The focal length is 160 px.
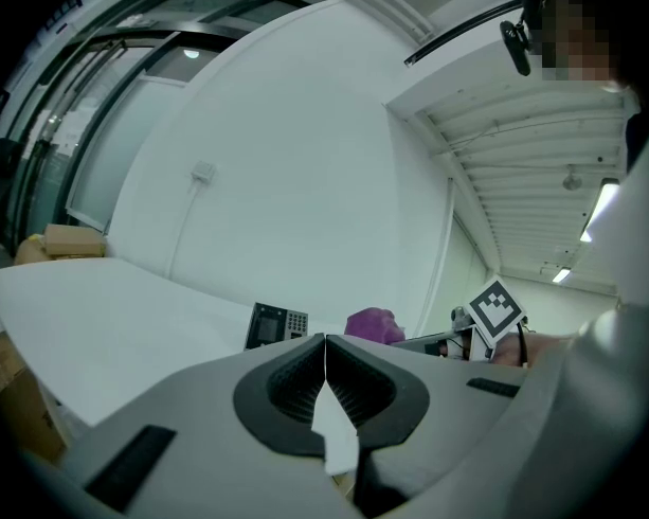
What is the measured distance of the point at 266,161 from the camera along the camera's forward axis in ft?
2.283

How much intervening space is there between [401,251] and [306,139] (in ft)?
3.340

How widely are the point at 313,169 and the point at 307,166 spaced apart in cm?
3.9

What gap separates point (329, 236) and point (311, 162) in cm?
42.4

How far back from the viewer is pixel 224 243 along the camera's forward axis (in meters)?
0.657

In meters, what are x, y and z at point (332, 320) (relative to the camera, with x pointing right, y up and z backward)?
(0.053, -0.376, -0.947)

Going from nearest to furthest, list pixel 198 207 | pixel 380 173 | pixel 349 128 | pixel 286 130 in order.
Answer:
1. pixel 198 207
2. pixel 286 130
3. pixel 349 128
4. pixel 380 173

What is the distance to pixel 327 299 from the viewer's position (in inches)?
36.06

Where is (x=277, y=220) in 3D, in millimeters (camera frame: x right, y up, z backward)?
(-227, 190, -754)

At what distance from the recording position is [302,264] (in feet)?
2.715

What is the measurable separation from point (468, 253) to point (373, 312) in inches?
130.51

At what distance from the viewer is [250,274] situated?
0.716 meters

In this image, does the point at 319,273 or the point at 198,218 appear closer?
the point at 198,218

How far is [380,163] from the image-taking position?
101.4cm

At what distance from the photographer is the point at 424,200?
1.289 m

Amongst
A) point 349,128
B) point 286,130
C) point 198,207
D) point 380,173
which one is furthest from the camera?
point 380,173

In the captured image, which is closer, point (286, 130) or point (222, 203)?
point (222, 203)

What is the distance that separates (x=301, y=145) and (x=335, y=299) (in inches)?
35.31

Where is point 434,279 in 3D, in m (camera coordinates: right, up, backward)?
(1.128, -0.198, -1.448)

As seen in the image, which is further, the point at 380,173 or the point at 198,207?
the point at 380,173

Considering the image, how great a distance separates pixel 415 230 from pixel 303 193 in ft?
3.286

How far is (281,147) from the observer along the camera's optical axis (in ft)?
2.352

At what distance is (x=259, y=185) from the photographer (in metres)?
0.700
